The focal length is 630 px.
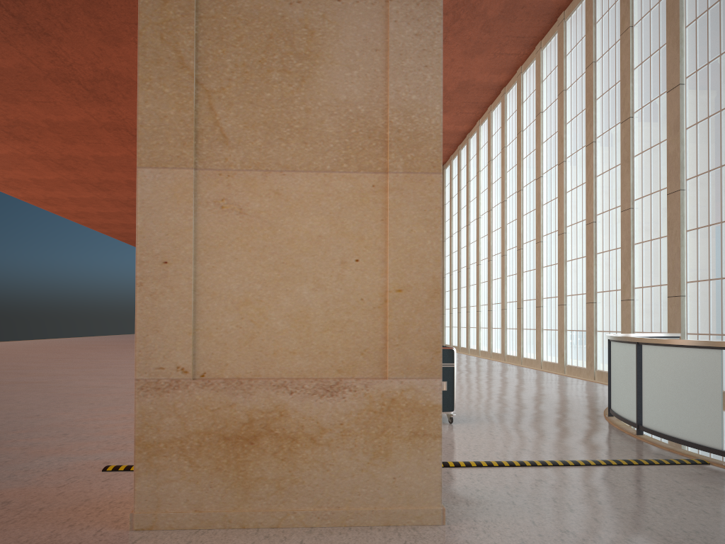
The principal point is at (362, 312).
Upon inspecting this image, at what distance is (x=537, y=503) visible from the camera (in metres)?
6.99

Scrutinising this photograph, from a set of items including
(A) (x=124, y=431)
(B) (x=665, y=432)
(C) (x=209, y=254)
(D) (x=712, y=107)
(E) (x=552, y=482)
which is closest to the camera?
(C) (x=209, y=254)

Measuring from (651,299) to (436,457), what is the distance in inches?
752

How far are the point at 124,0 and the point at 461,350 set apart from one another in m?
35.1

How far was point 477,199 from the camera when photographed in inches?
1868

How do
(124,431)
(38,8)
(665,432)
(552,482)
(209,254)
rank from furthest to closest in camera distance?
1. (38,8)
2. (124,431)
3. (665,432)
4. (552,482)
5. (209,254)

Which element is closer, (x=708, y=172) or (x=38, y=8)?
(x=708, y=172)

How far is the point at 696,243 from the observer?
20.0 meters

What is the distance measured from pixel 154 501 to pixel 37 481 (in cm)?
278

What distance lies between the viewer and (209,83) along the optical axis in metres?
6.22

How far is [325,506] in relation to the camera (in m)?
6.20

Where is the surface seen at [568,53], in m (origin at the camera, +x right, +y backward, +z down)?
(9.98, -30.30, -12.55)

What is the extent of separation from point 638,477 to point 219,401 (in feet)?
18.3

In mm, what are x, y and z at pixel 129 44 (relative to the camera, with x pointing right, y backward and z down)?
(-12885, -34604, -14802)

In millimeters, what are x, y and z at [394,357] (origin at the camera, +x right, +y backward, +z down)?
(322, -6265, 442)

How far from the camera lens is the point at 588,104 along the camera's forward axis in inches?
1093

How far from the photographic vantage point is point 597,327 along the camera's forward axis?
27078 millimetres

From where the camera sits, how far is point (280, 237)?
624 centimetres

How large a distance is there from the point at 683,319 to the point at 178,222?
19.0 meters

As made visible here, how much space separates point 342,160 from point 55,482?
538cm

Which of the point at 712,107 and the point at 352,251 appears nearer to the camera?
the point at 352,251

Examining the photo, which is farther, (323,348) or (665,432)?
(665,432)

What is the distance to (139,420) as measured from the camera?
20.0 ft
